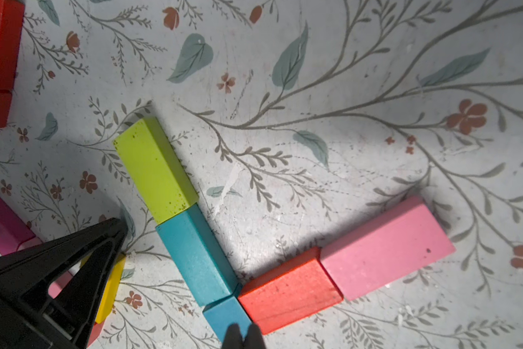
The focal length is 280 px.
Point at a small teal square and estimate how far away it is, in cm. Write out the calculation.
Location: (185, 232)
Endpoints: (175, 215), (222, 299)
Apparent size = sqrt((222 - 175)^2 + (299 - 215)^2) = 96 px
Actual size: about 6.0 cm
Depth = focal length * actual size / apparent size = 280 * 6.0 / 96 = 17.5 cm
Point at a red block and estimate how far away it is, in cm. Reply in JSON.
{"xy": [293, 291], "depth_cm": 16.9}
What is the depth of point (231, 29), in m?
0.160
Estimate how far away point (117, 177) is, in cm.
20.7
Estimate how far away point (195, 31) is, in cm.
16.6
